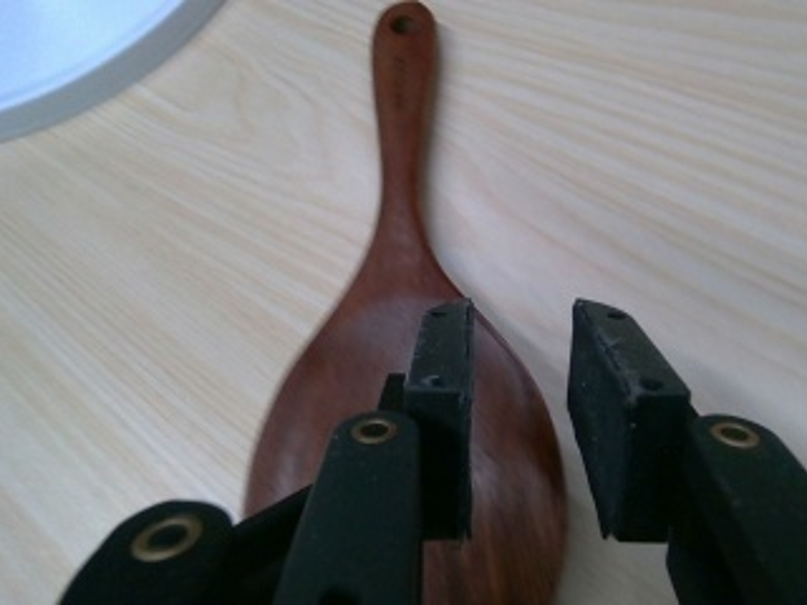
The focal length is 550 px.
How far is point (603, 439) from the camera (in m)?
0.08
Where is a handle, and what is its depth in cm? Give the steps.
Pixel: (404, 39)
Edge pixels: (379, 122), (427, 122)
Apparent size = 427 - 379 = 48 px
Real size: about 1.6 cm
Distance from the camera = focal length * real size / apparent size = 550 * 1.6 / 48 = 18.3 cm
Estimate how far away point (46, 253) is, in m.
0.19
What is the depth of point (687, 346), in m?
0.14
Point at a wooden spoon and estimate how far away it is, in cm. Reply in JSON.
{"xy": [500, 568], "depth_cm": 9.9}
